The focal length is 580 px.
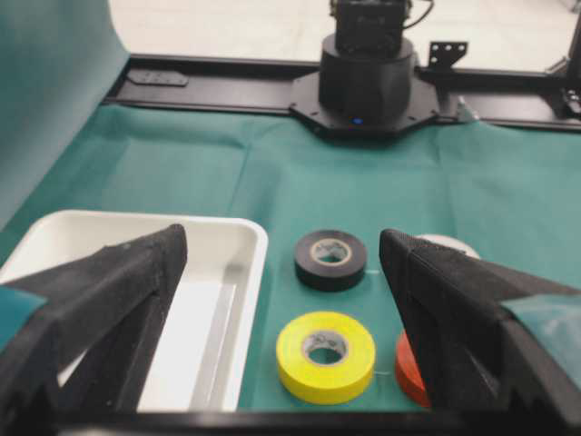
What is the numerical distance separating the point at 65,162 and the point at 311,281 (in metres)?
0.383

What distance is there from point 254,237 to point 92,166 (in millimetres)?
283

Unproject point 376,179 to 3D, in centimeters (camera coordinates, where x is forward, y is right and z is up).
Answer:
(67.3, 11.1, 4.0)

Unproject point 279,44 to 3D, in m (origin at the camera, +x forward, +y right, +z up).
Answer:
(2.989, -0.011, 0.875)

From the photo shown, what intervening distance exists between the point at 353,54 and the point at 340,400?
0.476 metres

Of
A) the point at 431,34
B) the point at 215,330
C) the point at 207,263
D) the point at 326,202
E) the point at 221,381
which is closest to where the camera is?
the point at 221,381

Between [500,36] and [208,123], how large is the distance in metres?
2.736

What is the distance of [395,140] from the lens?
74.8 cm

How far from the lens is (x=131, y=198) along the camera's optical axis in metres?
0.656

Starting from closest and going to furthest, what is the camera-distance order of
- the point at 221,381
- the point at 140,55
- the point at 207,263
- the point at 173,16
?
the point at 221,381 → the point at 207,263 → the point at 140,55 → the point at 173,16

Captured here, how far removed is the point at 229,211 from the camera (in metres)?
0.632

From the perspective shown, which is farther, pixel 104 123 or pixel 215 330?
pixel 104 123

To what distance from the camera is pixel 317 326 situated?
18.04 inches

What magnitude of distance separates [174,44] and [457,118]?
2487 millimetres

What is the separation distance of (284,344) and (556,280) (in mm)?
272

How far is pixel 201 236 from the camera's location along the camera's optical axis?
22.00 inches

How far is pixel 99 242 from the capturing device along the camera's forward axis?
571mm

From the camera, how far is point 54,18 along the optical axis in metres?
0.749

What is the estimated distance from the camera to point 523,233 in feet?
1.934

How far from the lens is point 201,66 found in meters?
0.959

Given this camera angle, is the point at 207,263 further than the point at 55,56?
No

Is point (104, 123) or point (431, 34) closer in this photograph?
point (104, 123)

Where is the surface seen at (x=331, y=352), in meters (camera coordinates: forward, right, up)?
(0.461, 0.040, -0.111)
